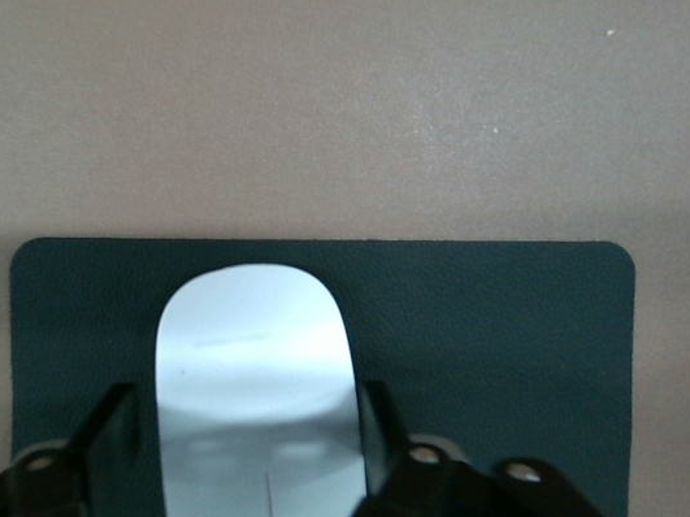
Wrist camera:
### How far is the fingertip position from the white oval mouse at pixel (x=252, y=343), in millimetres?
Around 27 millimetres, I'd say.

